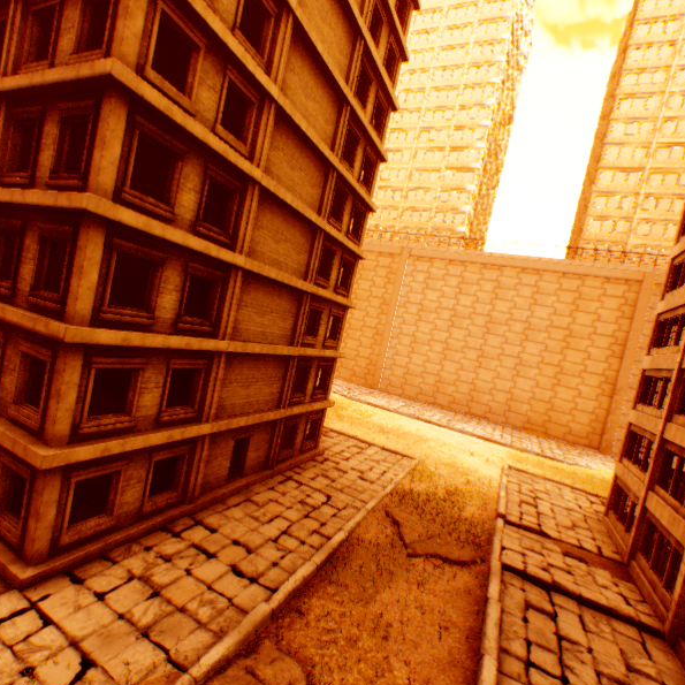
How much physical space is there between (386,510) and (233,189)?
1458 cm

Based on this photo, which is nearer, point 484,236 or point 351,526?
point 351,526

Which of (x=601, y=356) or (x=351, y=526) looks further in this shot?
(x=601, y=356)

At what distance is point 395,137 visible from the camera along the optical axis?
2304 inches

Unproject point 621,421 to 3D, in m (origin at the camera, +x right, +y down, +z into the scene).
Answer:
(27.65, 7.93, 36.40)

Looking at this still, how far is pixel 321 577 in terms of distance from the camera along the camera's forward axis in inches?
470

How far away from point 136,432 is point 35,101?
9.80m

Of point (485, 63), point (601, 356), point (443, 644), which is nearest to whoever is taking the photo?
point (443, 644)

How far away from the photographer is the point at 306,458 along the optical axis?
21.1 metres

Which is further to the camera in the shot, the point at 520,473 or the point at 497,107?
the point at 497,107

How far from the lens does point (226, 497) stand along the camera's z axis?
49.8ft

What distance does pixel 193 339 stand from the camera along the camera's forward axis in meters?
12.0

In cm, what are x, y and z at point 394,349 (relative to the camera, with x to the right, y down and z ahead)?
(653, 93, 4664)

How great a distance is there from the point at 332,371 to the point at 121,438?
43.4 feet

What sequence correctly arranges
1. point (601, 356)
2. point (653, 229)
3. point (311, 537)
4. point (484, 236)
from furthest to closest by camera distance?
point (484, 236), point (653, 229), point (601, 356), point (311, 537)

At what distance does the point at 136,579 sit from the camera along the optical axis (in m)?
9.92

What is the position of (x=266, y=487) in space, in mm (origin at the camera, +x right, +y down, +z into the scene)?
(-3509, 6701, 16832)

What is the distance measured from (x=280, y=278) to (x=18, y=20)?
10.4 m

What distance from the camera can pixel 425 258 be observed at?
45.7m

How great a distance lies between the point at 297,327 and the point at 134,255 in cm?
869

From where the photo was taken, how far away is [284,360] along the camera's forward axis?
699 inches

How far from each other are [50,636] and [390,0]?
27.5 meters

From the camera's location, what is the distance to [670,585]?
14053mm
